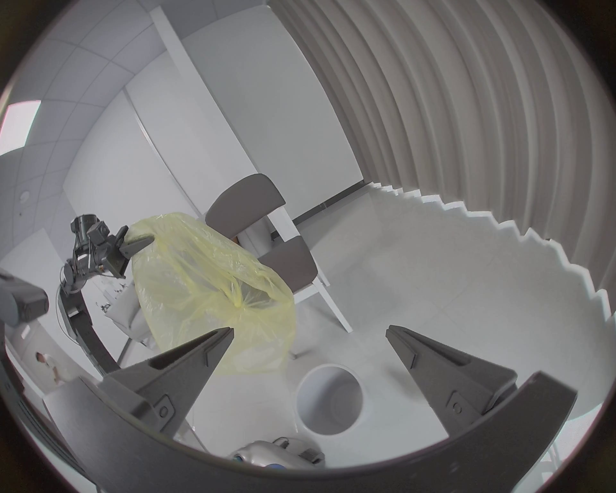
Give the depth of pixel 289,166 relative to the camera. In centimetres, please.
188.3 cm.
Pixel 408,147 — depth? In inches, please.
46.1 in.
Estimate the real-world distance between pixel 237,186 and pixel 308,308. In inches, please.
31.8 in.
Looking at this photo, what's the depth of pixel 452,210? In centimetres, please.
101.9 cm.
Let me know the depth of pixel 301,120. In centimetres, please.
167.0 cm.
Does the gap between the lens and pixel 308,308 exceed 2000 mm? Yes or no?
No.
